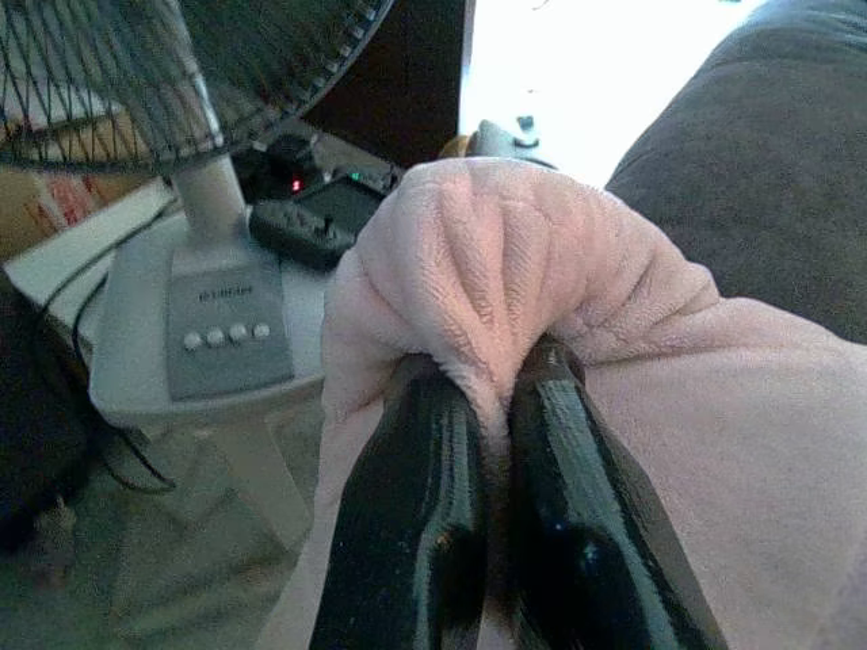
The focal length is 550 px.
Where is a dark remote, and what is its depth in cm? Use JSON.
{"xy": [293, 232], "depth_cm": 50.6}
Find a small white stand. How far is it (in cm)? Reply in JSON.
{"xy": [205, 327], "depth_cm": 47.1}
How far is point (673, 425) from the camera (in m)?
0.103
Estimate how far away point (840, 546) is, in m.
0.088
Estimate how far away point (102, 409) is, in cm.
44.4
